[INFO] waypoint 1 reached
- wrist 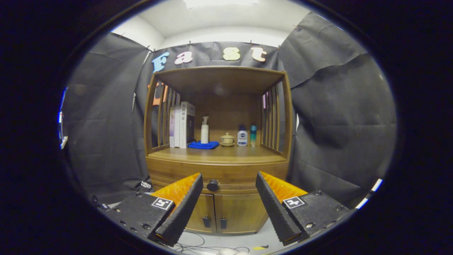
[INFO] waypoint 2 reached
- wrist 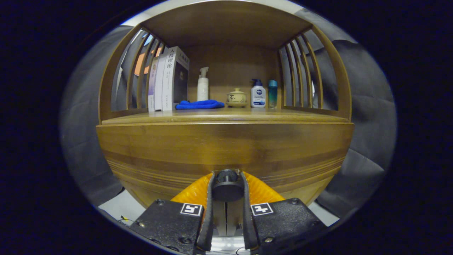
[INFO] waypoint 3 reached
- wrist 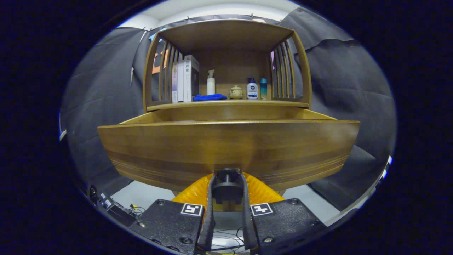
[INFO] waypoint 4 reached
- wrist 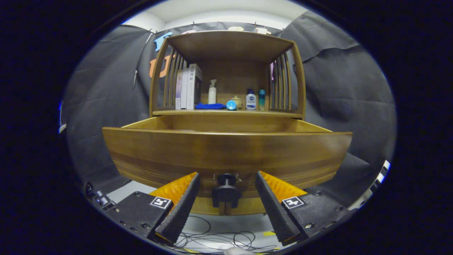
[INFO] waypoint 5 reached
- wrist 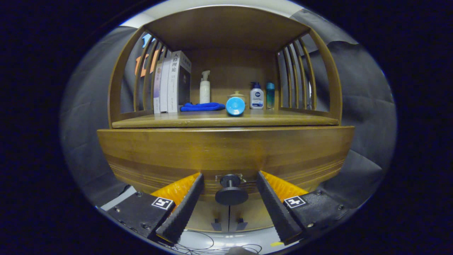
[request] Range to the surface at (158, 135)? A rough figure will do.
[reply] I'd estimate 12cm.
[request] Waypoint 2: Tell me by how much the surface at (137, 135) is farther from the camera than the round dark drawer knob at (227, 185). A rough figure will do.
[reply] Estimated 2cm.
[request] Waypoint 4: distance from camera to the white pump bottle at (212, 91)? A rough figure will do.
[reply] It's about 62cm away.
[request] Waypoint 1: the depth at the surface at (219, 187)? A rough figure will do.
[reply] It's roughly 36cm from the lens.
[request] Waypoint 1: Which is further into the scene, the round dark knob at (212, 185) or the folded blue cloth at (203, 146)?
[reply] It would be the folded blue cloth.
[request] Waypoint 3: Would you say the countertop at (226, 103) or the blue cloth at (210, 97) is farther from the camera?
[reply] The blue cloth, it's more distant.
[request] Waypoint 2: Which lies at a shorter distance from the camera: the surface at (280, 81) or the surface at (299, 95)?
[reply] The surface at (299, 95).
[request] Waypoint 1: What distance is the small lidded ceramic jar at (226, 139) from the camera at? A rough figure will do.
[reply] Somewhere near 66cm.
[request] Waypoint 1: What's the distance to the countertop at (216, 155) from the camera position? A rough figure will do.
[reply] Estimated at 47cm.
